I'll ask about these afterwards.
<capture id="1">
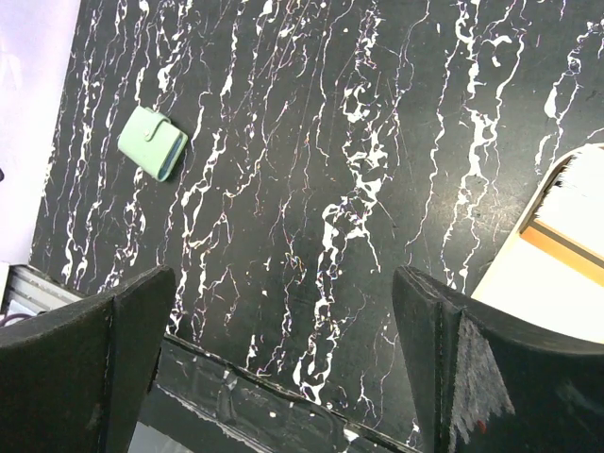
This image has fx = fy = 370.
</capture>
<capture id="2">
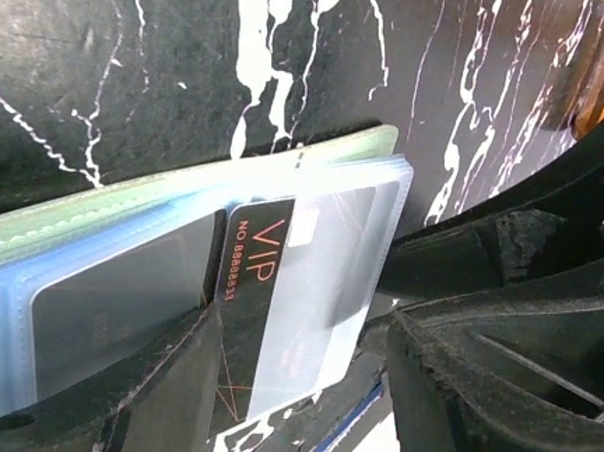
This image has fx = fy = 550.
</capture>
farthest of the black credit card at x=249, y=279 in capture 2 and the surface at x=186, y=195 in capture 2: the black credit card at x=249, y=279 in capture 2
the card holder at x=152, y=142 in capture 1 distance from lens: 52 centimeters
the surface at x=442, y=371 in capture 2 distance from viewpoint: 10 centimeters
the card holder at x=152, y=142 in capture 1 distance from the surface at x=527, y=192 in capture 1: 46 centimeters
